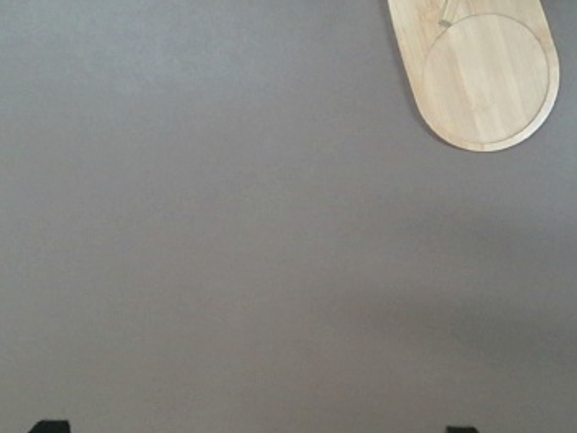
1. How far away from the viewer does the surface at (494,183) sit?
approximately 61.5 centimeters
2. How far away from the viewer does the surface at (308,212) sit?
approximately 62.9 centimeters
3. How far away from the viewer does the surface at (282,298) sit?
approximately 64.5 centimeters
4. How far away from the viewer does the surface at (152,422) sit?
approximately 67.3 centimeters
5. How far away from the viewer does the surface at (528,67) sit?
approximately 58.9 centimeters
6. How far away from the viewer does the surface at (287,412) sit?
approximately 66.4 centimeters
